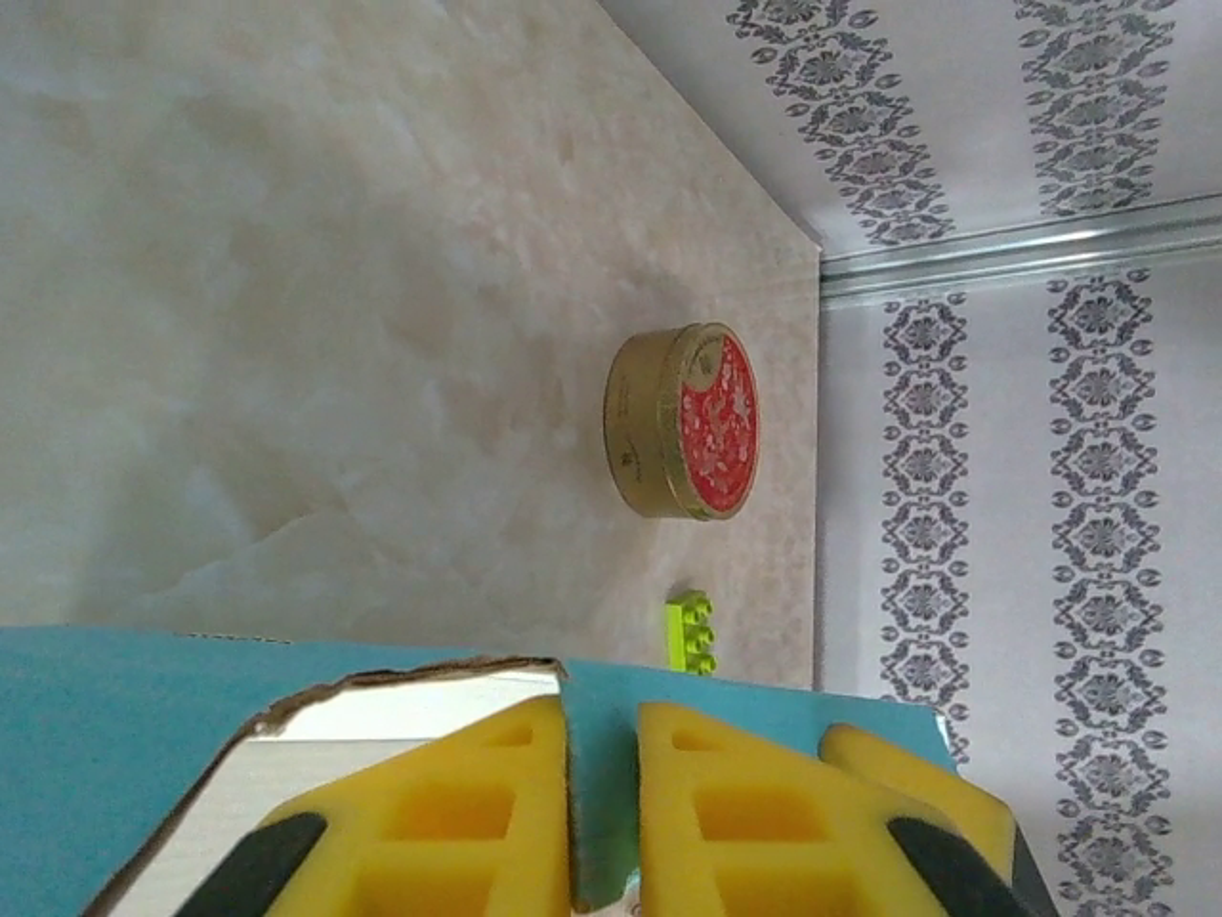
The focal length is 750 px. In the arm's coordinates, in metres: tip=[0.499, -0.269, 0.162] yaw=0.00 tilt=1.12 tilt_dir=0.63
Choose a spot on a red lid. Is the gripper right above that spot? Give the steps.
Red lid: pixel (690, 421)
Where the gripper would land: (65, 647)
Gap right in the image ≈ 0.232 m
Gap up in the image ≈ 0.080 m
Image right, in the arm's axes = (cos(yaw), sin(yaw)) = (cos(0.00), sin(0.00)) = (1.000, 0.000)
Image up, in the arm's axes = (-sin(yaw), cos(yaw)) = (0.000, 1.000)
Move = gap right × image right + gap up × image up = 0.232 × (1.000, 0.000) + 0.080 × (0.000, 1.000) = (0.232, 0.080) m
Target = tip + move = (0.499, -0.269) + (0.232, 0.080) = (0.731, -0.189) m
Length of the move = √(0.232² + 0.080²) = 0.245 m
Lined up (within 0.02 m)? 0.245 ≥ 0.02, so no
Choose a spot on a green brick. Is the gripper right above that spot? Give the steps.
Green brick: pixel (690, 631)
Where the gripper would land: (65, 647)
Gap right in the image ≈ 0.298 m
Gap up in the image ≈ -0.023 m, after correcting for the viewing angle (in raw pixels, the point is above the landing spot)
Image right, in the arm's axes = (cos(yaw), sin(yaw)) = (cos(0.00), sin(0.00)) = (1.000, 0.000)
Image up, in the arm's axes = (-sin(yaw), cos(yaw)) = (0.000, 1.000)
Move = gap right × image right + gap up × image up = 0.298 × (1.000, 0.000) + (-0.023) × (0.000, 1.000) = (0.298, -0.023) m
Target = tip + move = (0.499, -0.269) + (0.298, -0.023) = (0.797, -0.292) m
Length of the move = √(0.298² + (-0.023)²) = 0.299 m
Lined up (within 0.02 m)? 0.299 ≥ 0.02, so no
